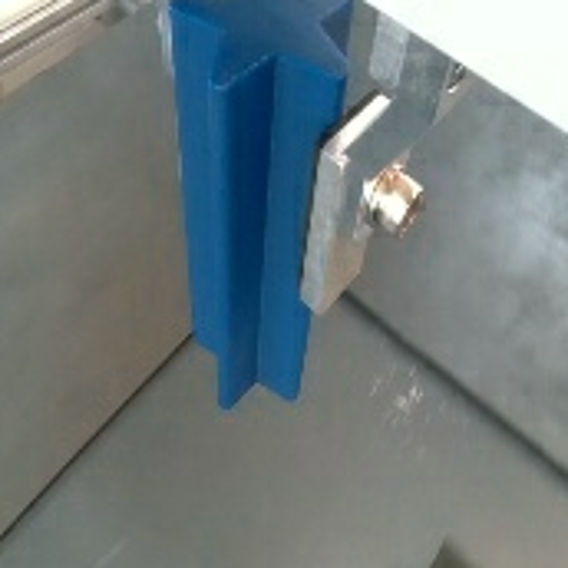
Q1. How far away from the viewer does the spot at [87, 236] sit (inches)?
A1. 16.4 inches

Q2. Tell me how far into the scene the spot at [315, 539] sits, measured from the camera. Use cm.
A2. 39.5 centimeters

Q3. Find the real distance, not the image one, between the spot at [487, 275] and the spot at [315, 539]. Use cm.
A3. 22.4 centimeters

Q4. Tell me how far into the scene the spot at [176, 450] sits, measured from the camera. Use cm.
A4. 42.3 centimeters

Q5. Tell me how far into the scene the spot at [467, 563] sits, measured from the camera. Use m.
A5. 0.358 meters

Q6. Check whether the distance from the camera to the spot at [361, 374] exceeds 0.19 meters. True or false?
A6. True

